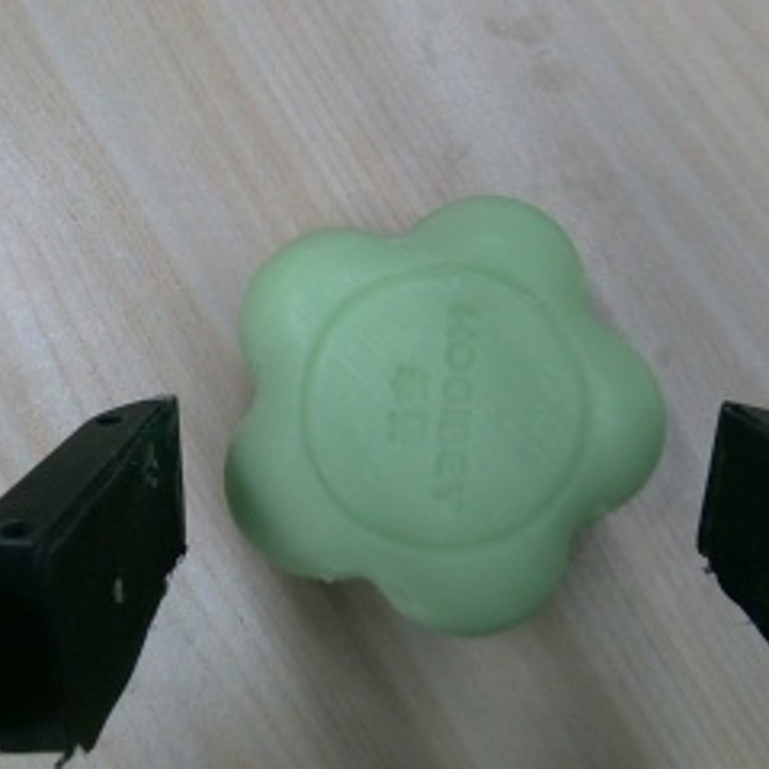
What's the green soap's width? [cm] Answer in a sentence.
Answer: The green soap is roughly 5.7 centimeters across.
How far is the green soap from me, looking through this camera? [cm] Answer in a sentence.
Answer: Measured from the camera, the green soap is 9.3 centimeters away.
